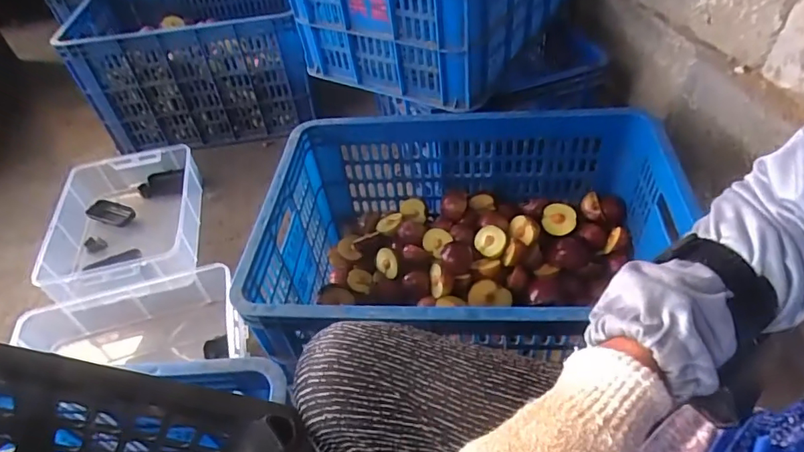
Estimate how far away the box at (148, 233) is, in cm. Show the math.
Edge pixels: (42, 240), (199, 240)
True size ≈ 32.3 cm
Apparent size = 199 - 42 = 157 px
Focal length ≈ 500 px
Distance from the camera = focal length × true size / apparent size = 500 × 32.3 / 157 = 102.9 cm
